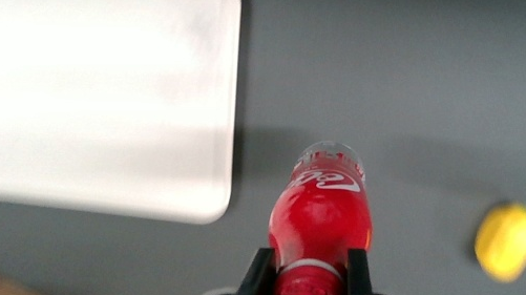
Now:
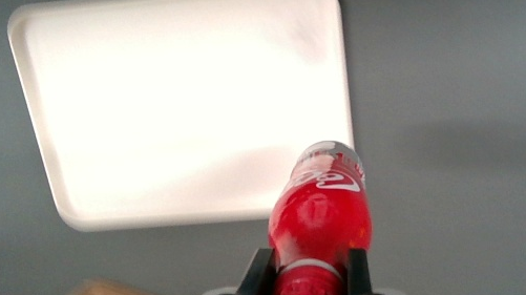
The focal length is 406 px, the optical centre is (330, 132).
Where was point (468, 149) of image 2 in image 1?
hidden
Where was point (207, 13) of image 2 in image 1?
out of view
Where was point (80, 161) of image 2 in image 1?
out of view
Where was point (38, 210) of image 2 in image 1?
out of view
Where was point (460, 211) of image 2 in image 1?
hidden
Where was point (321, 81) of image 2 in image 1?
[211, 83]
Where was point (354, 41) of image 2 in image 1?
[253, 47]
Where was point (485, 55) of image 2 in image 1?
[389, 92]
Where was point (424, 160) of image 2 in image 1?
hidden
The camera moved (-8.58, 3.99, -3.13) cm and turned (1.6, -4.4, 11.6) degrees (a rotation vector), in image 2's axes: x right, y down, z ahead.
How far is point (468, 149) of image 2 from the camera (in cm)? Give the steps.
Match in image 1: hidden, so can't triangulate
Estimated depth ~ 46.2 cm
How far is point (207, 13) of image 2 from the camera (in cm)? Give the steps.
Match in image 1: out of view, so can't triangulate
Estimated depth ~ 43.7 cm
